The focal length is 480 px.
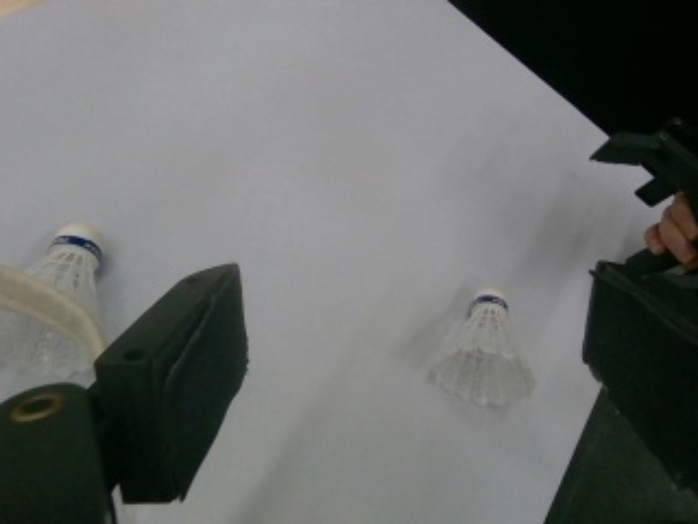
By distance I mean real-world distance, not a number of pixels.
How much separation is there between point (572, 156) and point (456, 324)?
0.23 meters

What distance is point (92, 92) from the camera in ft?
1.08

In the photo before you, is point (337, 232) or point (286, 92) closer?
point (337, 232)

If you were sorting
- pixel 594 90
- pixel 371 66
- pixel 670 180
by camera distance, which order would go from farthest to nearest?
pixel 594 90
pixel 371 66
pixel 670 180

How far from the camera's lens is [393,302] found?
1.099ft

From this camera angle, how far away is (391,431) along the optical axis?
11.83 inches

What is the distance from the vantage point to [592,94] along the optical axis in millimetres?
744

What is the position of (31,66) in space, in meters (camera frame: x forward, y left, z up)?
(0.324, 0.212, 0.131)

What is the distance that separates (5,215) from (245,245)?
0.451 feet

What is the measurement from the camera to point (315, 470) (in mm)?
279

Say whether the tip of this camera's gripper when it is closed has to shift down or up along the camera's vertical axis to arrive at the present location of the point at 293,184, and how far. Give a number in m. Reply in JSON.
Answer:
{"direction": "up", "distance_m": 0.064}

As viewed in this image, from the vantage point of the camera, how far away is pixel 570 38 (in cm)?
71.9

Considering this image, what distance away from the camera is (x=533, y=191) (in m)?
0.41

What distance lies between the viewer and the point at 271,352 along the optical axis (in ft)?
0.98

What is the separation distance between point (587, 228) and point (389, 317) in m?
0.22

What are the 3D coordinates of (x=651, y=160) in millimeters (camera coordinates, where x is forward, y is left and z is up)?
(317, -209, 70)

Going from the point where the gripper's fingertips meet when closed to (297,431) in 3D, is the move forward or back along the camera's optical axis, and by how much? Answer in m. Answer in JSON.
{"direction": "forward", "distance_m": 0.171}

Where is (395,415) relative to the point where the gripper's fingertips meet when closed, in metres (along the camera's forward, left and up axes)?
(0.192, -0.016, -0.092)

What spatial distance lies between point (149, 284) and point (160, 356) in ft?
0.80

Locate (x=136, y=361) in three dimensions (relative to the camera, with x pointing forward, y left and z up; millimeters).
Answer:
(67, 30, -14)

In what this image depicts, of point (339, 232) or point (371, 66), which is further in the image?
point (371, 66)

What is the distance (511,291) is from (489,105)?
185mm

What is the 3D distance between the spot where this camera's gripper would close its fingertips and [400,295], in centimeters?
22.7

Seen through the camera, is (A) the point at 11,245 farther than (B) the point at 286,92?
No

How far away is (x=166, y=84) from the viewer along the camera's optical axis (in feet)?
1.15

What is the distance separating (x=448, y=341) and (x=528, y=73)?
307mm

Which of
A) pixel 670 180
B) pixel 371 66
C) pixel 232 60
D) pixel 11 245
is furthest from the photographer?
pixel 371 66
